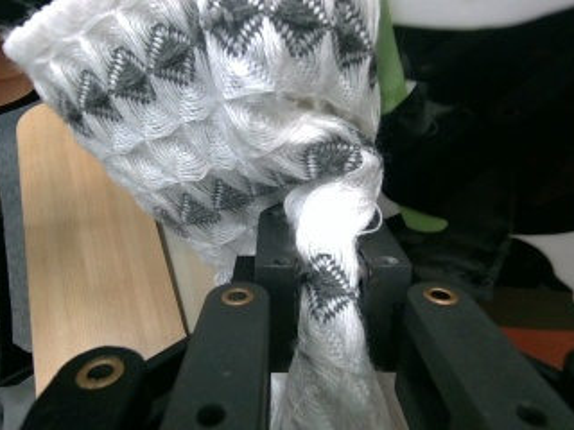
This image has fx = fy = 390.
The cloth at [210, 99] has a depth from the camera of 8.4 cm.
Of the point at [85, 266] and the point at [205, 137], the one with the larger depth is the point at [85, 266].
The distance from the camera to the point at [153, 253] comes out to 30.4 cm.
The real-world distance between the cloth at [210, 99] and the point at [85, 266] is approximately 27.0 cm.
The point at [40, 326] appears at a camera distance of 28.3 cm.
